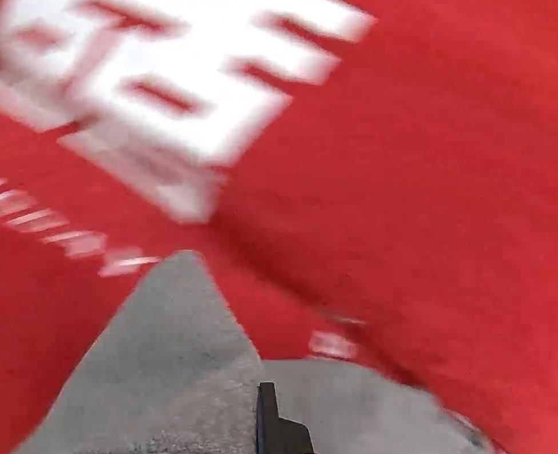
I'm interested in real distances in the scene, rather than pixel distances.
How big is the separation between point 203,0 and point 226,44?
4.2cm

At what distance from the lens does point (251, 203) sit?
0.31 meters

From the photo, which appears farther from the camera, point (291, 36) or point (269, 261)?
point (269, 261)

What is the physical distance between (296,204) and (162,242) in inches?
4.60

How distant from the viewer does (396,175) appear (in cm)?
27.4

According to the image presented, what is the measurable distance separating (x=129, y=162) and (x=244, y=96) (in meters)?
0.12

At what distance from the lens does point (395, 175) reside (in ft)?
0.90

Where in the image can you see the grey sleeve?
(173, 370)

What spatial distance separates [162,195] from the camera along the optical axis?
30.0cm

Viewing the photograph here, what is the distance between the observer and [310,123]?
27.2 centimetres

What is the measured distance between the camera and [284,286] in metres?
0.33

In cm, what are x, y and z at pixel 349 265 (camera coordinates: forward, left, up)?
(31.5, -6.4, -3.3)

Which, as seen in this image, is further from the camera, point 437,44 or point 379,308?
point 379,308

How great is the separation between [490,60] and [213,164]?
25.0 cm

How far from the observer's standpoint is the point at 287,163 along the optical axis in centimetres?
29.2

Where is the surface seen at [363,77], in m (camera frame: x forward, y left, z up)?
(0.242, -0.063, 0.113)

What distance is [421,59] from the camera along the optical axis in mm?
228
